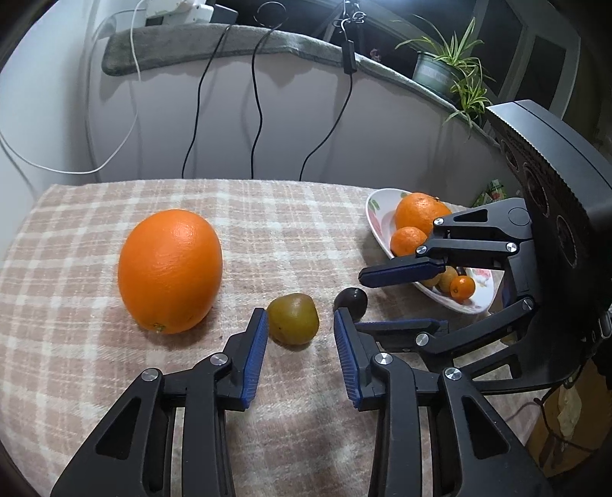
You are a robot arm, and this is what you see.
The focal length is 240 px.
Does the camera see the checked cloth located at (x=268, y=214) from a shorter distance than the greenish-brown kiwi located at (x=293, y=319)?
No.
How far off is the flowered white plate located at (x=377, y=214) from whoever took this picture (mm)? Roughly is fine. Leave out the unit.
239
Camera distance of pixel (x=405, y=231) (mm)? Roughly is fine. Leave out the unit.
194
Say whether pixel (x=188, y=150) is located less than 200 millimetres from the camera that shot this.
No.
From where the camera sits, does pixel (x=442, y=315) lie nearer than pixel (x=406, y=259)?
No.
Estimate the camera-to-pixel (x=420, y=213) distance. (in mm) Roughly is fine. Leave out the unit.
210
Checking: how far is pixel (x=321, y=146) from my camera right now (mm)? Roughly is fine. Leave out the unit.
452
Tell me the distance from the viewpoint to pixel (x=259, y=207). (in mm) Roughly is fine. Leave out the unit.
232
